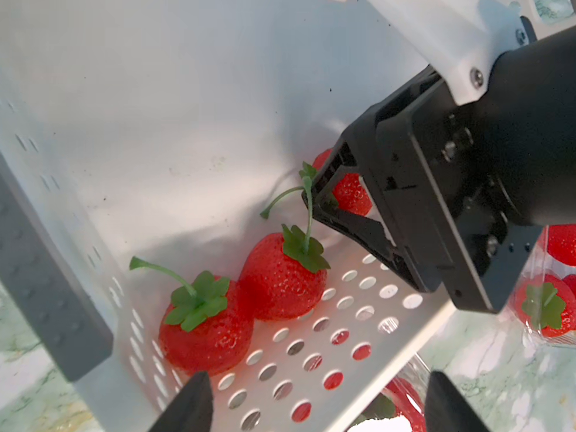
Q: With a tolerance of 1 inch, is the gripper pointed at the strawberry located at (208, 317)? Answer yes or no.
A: no
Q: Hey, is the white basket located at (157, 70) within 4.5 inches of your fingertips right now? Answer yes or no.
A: no
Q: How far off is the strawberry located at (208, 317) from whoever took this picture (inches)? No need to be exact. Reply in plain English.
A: Around 7 inches.
